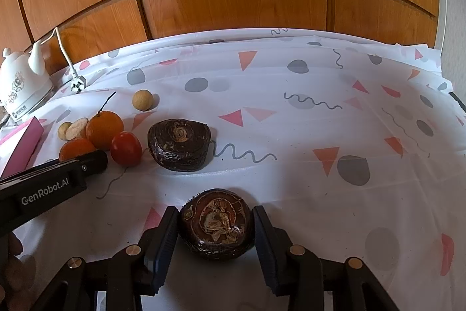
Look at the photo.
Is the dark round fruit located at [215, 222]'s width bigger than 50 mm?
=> No
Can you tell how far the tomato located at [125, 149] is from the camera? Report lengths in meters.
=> 0.154 m
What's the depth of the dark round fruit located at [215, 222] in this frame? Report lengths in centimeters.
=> 10.3 cm
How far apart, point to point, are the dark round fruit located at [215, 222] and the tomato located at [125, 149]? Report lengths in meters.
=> 0.097 m
